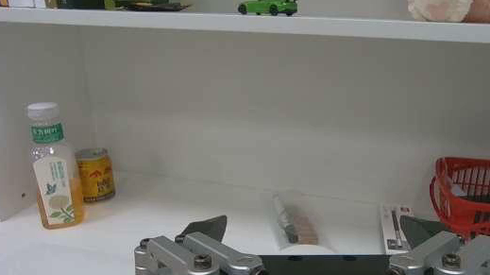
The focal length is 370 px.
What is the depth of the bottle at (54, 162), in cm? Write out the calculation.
Physical size ≈ 20.7 cm
Edges: (47, 102), (63, 227)
Size in pixels = √((63 - 47)² + (227 - 102)²) = 126 px
Distance from the camera = focal length · physical size / size in pixels = 370 · 20.7 / 126 = 60.8 cm
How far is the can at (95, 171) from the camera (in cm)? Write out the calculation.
Physical size ≈ 9.7 cm
Edges: (91, 148), (101, 200)
Size in pixels = √((101 - 91)² + (200 - 148)²) = 53 px
Distance from the camera = focal length · physical size / size in pixels = 370 · 9.7 / 53 = 67.7 cm
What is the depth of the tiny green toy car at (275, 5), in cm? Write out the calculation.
Physical size ≈ 7.7 cm
Edges: (239, 5), (296, 5)
Size in pixels = 296 - 239 = 57 px
Distance from the camera = focal length · physical size / size in pixels = 370 · 7.7 / 57 = 50.0 cm
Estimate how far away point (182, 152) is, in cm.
78.4
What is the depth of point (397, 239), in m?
0.574
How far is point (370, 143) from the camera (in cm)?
68.7
